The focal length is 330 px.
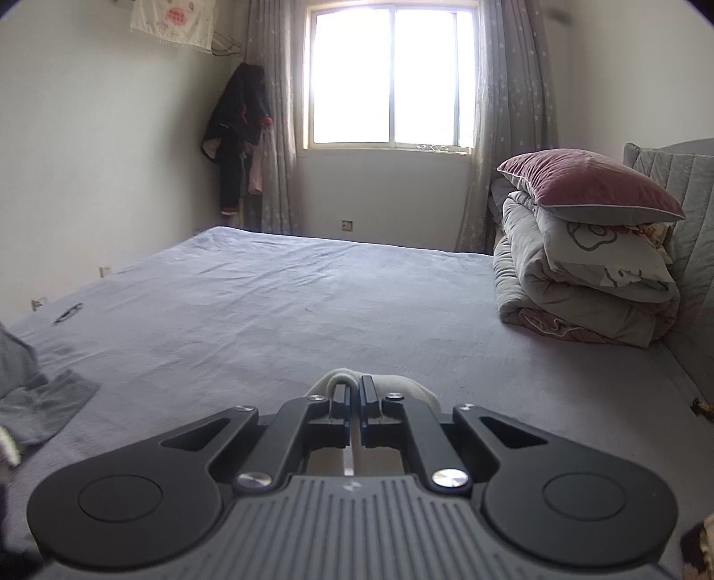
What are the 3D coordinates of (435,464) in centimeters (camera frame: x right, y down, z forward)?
(1.7, 3.3, 6.1)

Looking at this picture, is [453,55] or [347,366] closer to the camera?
[347,366]

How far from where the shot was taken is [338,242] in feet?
5.15

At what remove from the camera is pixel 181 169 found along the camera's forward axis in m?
2.06

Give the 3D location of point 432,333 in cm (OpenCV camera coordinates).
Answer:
(19.2, 7.3, 78.1)

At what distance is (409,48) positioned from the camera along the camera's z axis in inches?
80.41

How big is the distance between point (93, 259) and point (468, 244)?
250.0 centimetres

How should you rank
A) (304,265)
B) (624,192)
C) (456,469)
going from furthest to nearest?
(304,265) > (624,192) > (456,469)

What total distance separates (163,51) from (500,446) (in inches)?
102.38

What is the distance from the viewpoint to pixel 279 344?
0.72 meters

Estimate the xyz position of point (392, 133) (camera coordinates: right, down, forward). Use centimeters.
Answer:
(31.4, -131.9, 233.3)

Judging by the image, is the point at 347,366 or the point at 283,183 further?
the point at 283,183

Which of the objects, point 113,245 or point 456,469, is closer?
point 456,469

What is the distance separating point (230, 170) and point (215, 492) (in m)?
2.69

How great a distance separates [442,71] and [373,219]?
1.36 m

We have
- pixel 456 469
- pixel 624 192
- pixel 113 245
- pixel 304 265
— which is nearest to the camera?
pixel 456 469

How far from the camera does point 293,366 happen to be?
0.65 meters

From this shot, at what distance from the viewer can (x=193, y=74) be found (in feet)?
5.99

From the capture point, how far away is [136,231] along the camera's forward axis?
180.2cm

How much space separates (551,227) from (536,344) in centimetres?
28.6

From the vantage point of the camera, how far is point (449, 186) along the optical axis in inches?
89.99

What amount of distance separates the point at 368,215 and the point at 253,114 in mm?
1191

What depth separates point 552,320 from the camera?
747 millimetres
